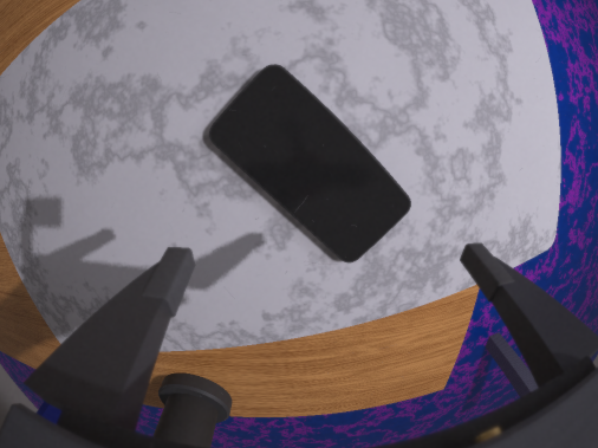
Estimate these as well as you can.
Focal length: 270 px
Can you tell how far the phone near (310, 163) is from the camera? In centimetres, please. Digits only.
17.1
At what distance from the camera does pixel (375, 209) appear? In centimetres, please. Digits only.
18.3
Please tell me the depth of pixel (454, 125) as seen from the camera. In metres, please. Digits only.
0.171
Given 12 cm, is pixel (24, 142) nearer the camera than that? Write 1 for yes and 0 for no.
0
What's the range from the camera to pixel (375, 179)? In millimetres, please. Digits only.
176
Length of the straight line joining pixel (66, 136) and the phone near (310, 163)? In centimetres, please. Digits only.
21.1
